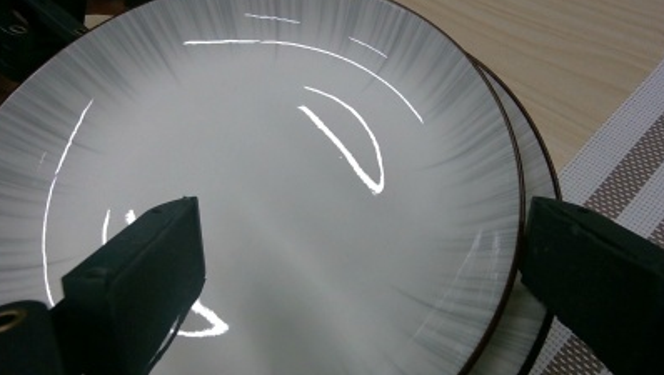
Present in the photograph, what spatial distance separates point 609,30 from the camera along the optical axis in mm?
187

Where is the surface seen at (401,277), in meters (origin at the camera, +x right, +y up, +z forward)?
(0.025, -0.032, 0.129)

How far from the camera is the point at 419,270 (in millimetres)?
128

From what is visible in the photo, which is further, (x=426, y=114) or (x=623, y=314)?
(x=426, y=114)

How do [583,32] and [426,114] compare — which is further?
[583,32]

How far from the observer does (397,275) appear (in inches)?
5.09

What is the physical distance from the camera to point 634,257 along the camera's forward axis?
0.209 feet

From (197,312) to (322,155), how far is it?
0.276ft

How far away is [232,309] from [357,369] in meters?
0.06

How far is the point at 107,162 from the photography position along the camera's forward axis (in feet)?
0.58

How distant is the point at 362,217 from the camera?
0.491 ft

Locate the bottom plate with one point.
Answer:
(536,167)

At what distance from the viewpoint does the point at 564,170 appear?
0.15 metres

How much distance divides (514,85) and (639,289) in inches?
5.50

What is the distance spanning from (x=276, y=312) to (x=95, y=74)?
14.6cm

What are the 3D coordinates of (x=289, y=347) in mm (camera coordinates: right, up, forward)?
(-14, -53, 120)

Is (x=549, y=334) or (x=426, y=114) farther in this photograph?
(x=426, y=114)

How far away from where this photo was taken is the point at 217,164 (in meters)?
0.18
